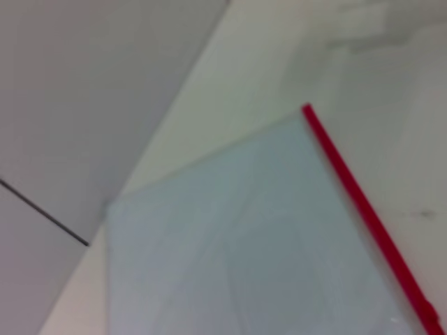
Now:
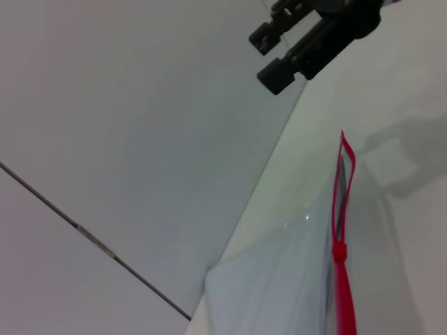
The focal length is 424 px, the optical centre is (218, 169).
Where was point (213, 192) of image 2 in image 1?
[115, 113]
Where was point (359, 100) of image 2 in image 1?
[272, 24]
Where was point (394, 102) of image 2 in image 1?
[305, 28]
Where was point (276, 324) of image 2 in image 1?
[178, 245]
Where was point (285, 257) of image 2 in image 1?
[189, 181]
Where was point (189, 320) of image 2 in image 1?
[86, 246]
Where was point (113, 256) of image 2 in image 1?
out of view
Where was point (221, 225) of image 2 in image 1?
[124, 148]
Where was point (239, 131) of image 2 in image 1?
[146, 47]
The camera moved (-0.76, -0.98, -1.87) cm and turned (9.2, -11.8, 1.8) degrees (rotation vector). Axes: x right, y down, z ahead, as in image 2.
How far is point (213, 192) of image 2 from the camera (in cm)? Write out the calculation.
Match in image 1: (115, 113)
Lens distortion: small
With the camera's turn undone = (115, 113) rotated by (-9.2, 11.8, -1.8) degrees = (204, 184)
Disparity in x = 204 - 213 = -9 px, too small to triangulate
Depth by eye: about 46.9 cm
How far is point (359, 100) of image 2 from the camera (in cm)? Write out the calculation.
Match in image 1: (272, 24)
Lens distortion: small
With the camera's turn undone = (272, 24) rotated by (-9.2, 11.8, -1.8) degrees = (357, 89)
Disparity in y = 89 - 100 = -11 px
Pixels from centre = 89 - 169 = -80 px
Depth = (focal length * move down - pixels from centre * move ahead) / disparity = (424 * (-0.98) - (-80) * (-1.87)) / (-11) = (-415.52 - 149.6) / (-11) = -565.12 / (-11) = 51.4 cm
